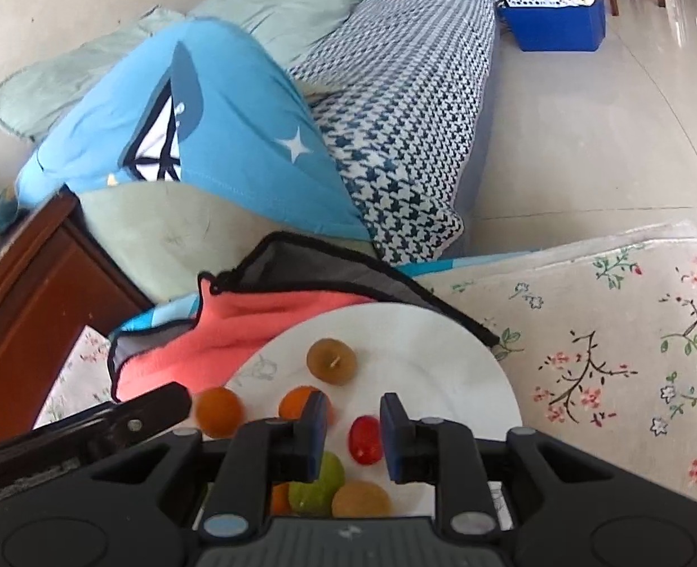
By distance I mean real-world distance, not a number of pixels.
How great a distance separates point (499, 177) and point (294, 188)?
2.372 feet

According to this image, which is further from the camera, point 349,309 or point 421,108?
point 421,108

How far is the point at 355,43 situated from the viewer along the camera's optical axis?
0.804m

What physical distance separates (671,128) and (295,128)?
0.967 metres

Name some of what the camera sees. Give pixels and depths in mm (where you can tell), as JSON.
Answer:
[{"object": "checked sofa", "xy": [411, 122], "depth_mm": 505}, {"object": "brown fruit", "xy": [332, 360], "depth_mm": 233}, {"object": "white plate", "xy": [439, 342], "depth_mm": 223}, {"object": "small red fruit", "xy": [366, 439], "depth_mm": 200}, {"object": "green fruit", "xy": [321, 480]}]

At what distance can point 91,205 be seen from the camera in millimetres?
394

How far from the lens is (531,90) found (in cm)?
111.7

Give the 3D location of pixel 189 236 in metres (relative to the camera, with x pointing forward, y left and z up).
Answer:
(0.379, 0.152, 0.046)

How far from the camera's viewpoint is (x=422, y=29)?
0.703 meters

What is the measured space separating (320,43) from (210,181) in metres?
0.833

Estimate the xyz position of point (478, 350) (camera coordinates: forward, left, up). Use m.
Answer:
(0.206, -0.067, -0.034)

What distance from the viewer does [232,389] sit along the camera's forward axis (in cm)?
27.2

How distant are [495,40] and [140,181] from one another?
4.187ft

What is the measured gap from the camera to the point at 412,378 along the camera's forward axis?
0.730ft

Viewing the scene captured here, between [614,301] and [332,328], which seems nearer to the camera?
[614,301]

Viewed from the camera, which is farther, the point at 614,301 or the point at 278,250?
the point at 278,250

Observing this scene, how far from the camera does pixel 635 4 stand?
139.3 centimetres

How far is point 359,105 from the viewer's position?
17.95 inches
